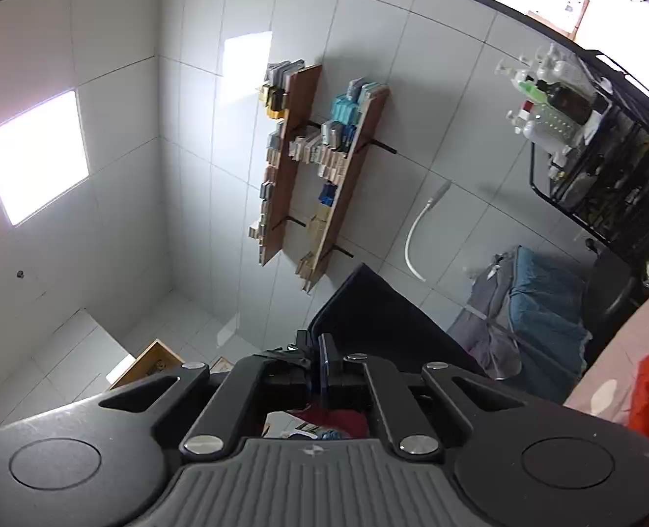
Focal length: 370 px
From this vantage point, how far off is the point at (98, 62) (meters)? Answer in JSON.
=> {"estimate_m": 1.397}
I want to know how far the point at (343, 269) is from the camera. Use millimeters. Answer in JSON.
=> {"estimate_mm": 2086}
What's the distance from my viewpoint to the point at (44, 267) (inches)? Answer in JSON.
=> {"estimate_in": 70.7}
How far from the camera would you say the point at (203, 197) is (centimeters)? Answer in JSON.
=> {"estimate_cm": 226.8}
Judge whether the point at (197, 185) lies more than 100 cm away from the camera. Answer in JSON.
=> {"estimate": true}
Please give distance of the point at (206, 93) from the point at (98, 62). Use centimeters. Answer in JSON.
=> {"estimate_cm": 63.7}
